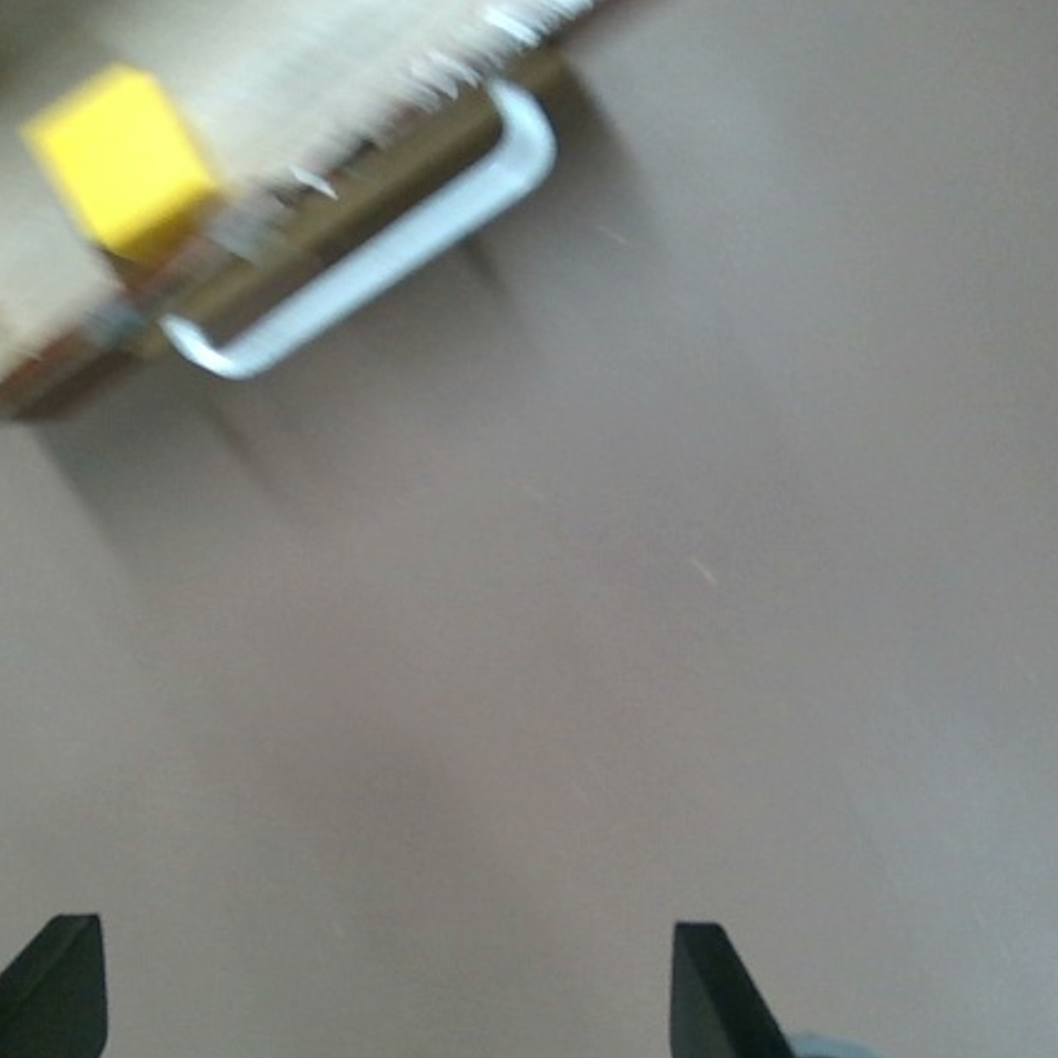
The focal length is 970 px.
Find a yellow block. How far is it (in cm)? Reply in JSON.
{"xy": [113, 146], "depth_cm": 36.0}
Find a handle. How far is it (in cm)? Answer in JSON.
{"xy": [518, 163], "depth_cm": 36.7}
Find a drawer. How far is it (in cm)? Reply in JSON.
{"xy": [368, 126], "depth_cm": 34.4}
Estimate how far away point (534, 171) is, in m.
0.371
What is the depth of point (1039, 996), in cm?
57.2
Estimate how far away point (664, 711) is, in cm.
56.2
